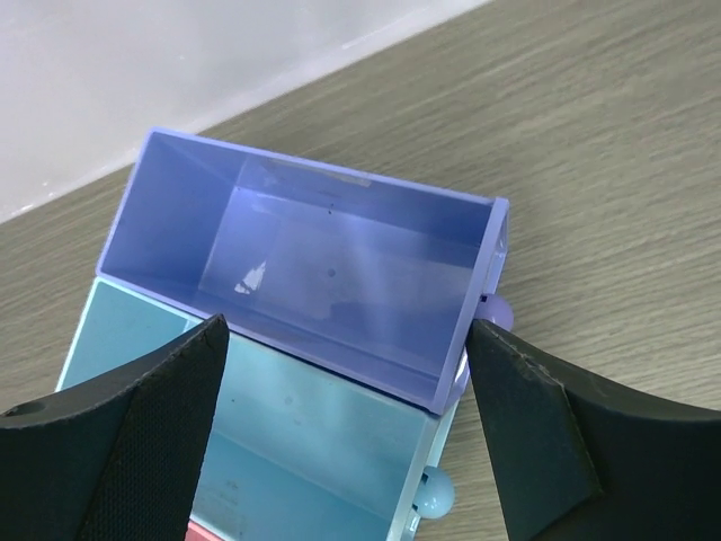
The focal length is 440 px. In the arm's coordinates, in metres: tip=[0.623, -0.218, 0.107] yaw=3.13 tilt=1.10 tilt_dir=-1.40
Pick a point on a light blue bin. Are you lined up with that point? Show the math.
Light blue bin: at (317, 457)
Spot straight below the gripper: (405, 337)
Error right in the picture: about -0.048 m
Error up in the picture: about -0.061 m
Picture right, in the arm's axes = (cos(yaw), sin(yaw)) = (cos(3.13), sin(3.13)) = (-1.000, 0.012)
Picture up, in the arm's axes = (-sin(yaw), cos(yaw)) = (-0.012, -1.000)
Move = error right * picture right + error up * picture up = -0.048 * (-1.000, 0.012) + (-0.061) * (-0.012, -1.000) = (0.049, 0.060) m
Target = tip + move = (0.623, -0.218) + (0.049, 0.060) = (0.672, -0.158) m
Distance to move = sqrt(0.049^2 + 0.060^2) = 0.077 m
Lined up (within 0.02 m)? 0.077 >= 0.02, so no
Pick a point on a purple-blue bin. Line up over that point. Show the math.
Purple-blue bin: at (358, 273)
Spot straight below the gripper: (405, 337)
Error right in the picture: about -0.023 m
Error up in the picture: about 0.034 m
Picture right, in the arm's axes = (cos(yaw), sin(yaw)) = (cos(3.13), sin(3.13)) = (-1.000, 0.012)
Picture up, in the arm's axes = (-sin(yaw), cos(yaw)) = (-0.012, -1.000)
Move = error right * picture right + error up * picture up = -0.023 * (-1.000, 0.012) + 0.034 * (-0.012, -1.000) = (0.023, -0.034) m
Target = tip + move = (0.623, -0.218) + (0.023, -0.034) = (0.646, -0.252) m
Distance to move = sqrt(0.023^2 + (-0.034)^2) = 0.041 m
Already lined up (within 0.02 m)? 0.041 >= 0.02, so no
